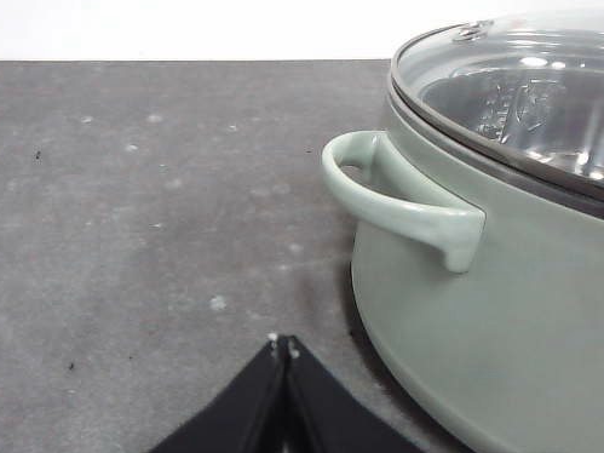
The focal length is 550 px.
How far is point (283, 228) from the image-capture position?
1.302 ft

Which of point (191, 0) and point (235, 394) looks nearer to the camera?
point (235, 394)

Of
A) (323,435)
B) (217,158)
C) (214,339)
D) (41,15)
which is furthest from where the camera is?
(41,15)

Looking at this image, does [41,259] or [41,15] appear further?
[41,15]

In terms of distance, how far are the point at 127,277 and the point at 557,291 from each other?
251mm

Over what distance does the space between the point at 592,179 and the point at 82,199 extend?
1.178 ft

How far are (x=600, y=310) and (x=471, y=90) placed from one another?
0.172 metres

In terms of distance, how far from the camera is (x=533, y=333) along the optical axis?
0.184 metres

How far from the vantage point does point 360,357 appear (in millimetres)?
293

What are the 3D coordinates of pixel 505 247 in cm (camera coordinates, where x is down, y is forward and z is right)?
(0.7, 18.1, 6.6)

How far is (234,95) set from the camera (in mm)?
629

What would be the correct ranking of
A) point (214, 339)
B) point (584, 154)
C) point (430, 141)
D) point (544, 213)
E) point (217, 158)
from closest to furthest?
point (544, 213) < point (430, 141) < point (214, 339) < point (584, 154) < point (217, 158)

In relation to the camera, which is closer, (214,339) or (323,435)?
(323,435)

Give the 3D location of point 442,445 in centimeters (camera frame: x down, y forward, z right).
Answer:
(9.9, 25.0, 6.4)

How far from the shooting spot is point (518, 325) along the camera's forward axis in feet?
0.615

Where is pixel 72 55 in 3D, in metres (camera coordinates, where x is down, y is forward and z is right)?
(-0.223, 0.715, -0.299)

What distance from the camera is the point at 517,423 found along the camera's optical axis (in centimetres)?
20.1

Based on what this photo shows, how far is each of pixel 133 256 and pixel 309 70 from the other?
17.16 inches

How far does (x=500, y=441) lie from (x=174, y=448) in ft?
0.550

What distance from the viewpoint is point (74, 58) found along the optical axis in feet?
2.355

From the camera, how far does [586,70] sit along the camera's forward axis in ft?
1.080

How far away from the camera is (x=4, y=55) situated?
70.2 centimetres

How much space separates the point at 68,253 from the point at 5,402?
0.400 feet
